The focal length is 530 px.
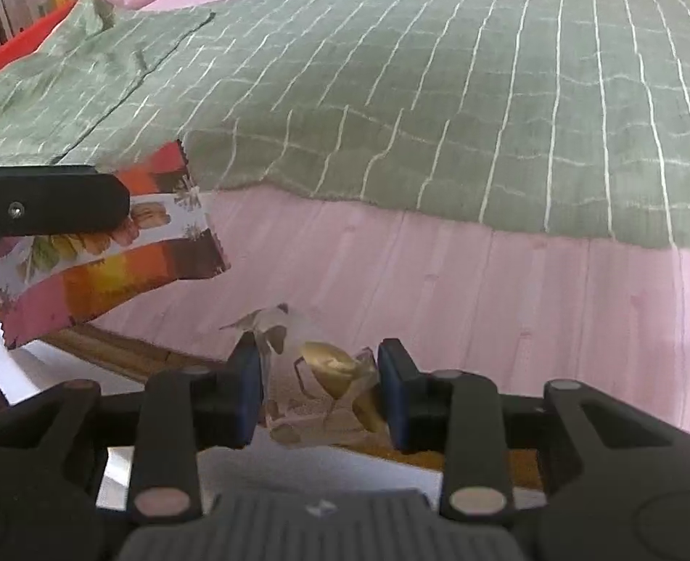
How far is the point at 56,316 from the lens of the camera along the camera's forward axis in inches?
6.42

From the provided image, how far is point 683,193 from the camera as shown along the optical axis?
0.22 metres

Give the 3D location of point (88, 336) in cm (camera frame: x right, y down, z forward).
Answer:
(-12.2, 2.9, 23.8)

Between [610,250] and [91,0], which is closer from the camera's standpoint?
[610,250]

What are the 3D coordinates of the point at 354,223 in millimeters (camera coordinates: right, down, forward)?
(4, -26, 249)

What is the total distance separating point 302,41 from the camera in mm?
403

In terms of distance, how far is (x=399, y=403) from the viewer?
0.10 m

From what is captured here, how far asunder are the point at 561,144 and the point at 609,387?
13.9 cm

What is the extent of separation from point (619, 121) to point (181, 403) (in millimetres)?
273

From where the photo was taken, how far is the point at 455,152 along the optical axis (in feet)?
0.88

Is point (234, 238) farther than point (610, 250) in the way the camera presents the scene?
Yes

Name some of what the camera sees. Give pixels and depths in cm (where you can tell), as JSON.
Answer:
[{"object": "clear crinkled wrapper", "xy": [321, 386]}, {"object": "green checked blanket", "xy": [474, 96], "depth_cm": 30.3}, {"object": "bed", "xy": [582, 306], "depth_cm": 19.5}]

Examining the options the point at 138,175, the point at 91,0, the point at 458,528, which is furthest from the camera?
the point at 91,0

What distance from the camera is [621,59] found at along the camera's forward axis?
309 mm

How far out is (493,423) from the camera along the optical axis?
0.08m

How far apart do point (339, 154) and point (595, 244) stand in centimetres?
14.2

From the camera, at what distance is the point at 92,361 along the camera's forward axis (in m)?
0.24
